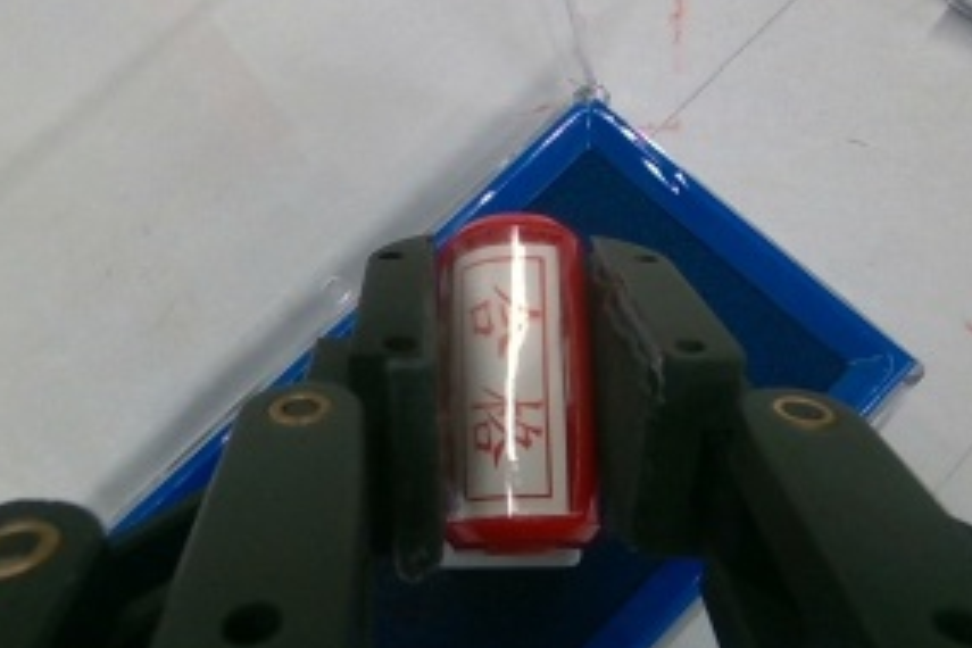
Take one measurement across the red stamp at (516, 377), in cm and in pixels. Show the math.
Physical size ≈ 4.9 cm
Opposite edges: (512, 213), (522, 564)
Size in pixels = sqrt((522 - 512)^2 + (564 - 213)^2) = 351 px
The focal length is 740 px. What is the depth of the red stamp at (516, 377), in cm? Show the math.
Depth = focal length * physical size / size in pixels = 740 * 4.9 / 351 = 10.3 cm
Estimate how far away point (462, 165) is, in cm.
16.9
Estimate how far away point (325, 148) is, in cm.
17.3
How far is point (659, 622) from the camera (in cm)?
12.7
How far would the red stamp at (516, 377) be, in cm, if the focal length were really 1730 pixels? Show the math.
Depth = focal length * physical size / size in pixels = 1730 * 4.9 / 351 = 24.2 cm
